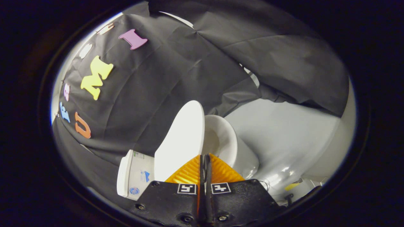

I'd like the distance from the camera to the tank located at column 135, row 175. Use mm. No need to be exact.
318 mm
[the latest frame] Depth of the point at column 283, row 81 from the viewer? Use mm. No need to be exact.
428 mm
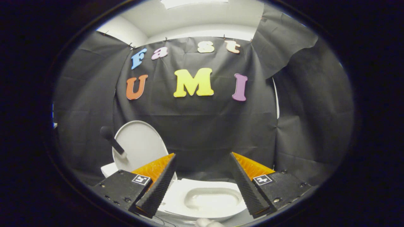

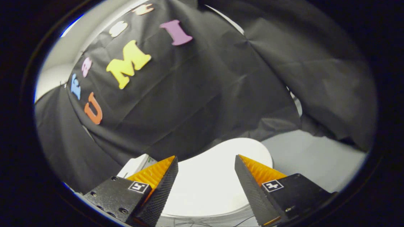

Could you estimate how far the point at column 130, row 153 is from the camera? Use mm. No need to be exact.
1055 mm
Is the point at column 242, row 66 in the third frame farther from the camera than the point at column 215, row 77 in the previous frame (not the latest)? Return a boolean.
false
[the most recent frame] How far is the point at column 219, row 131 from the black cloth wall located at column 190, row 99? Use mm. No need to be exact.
412 mm
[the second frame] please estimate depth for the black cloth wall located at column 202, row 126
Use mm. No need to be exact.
980 mm
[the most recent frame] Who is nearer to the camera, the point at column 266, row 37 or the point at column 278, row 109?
the point at column 266, row 37
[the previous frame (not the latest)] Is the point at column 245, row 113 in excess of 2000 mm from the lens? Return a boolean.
false
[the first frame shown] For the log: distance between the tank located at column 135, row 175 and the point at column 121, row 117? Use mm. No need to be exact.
692 mm
